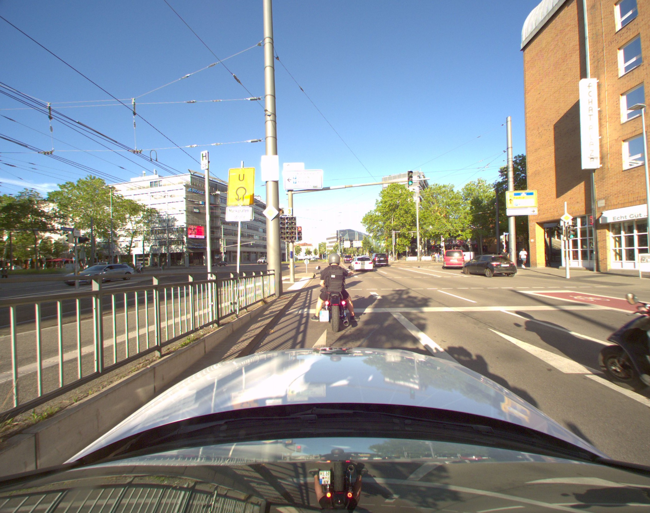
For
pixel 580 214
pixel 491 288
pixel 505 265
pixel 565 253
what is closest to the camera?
pixel 491 288

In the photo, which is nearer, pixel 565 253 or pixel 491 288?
pixel 491 288

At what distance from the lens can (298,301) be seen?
8.30 meters

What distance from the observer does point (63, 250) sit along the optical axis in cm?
7195

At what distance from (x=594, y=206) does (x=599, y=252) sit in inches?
119

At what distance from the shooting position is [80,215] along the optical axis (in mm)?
48928

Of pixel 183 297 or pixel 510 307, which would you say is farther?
pixel 510 307

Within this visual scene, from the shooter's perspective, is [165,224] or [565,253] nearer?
[565,253]

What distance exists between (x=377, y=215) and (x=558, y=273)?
46375 mm

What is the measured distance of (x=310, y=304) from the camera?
773cm

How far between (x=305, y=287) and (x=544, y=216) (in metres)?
21.2

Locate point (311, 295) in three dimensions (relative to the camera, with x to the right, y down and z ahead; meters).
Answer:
(-0.70, 1.57, 9.53)

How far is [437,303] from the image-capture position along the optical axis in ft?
24.8

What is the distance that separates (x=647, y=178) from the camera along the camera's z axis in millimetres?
13360

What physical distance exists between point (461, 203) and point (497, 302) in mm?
65014

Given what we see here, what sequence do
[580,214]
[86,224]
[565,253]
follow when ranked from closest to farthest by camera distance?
[580,214], [565,253], [86,224]

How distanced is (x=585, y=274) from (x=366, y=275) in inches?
522

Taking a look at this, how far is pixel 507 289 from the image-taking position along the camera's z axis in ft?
34.0

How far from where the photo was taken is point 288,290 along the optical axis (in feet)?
35.0

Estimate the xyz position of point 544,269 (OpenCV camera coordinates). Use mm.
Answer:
(16358, 1112, 18494)

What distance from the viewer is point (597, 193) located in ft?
52.0

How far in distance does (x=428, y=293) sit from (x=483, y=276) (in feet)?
30.2

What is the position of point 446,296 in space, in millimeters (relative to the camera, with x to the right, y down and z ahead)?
(4299, 1511, 8942)
